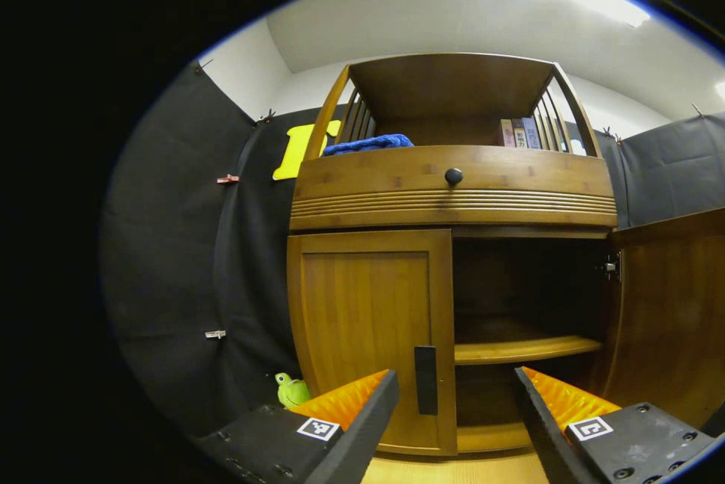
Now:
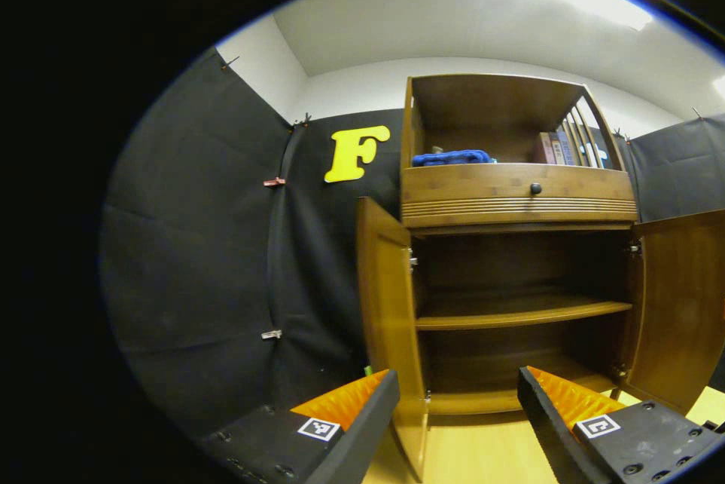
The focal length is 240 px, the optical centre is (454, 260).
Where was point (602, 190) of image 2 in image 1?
[564, 181]
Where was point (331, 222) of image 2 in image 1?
[273, 222]
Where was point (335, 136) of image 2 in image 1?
[290, 131]
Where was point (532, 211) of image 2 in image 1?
[449, 209]
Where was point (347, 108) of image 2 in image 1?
[312, 103]
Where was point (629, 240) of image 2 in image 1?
[606, 254]
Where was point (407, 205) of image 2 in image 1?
[296, 203]
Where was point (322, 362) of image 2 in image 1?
[265, 366]
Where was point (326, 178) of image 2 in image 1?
[274, 175]
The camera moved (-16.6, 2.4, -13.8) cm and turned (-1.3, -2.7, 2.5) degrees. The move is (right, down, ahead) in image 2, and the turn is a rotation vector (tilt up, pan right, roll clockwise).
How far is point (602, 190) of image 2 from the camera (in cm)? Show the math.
Match in image 1: (564, 181)
Lens distortion: too large to triangulate
Depth ≈ 48.4 cm
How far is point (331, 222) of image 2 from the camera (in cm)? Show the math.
Match in image 1: (273, 222)
Lens distortion: too large to triangulate
Depth ≈ 91.0 cm
